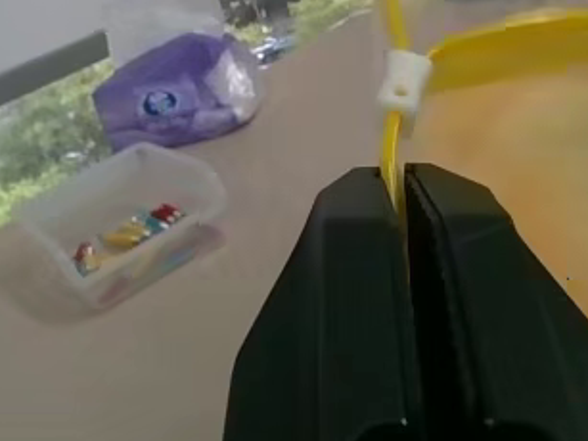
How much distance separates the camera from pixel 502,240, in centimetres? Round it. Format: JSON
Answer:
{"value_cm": 8}
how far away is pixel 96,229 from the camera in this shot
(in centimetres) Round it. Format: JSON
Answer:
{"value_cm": 45}
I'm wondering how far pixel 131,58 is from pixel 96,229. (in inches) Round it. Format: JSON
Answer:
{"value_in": 8}
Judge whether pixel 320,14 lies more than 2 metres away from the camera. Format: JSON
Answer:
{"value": false}
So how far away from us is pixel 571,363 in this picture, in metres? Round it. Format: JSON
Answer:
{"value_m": 0.07}
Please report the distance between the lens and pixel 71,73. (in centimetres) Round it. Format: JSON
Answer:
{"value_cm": 74}
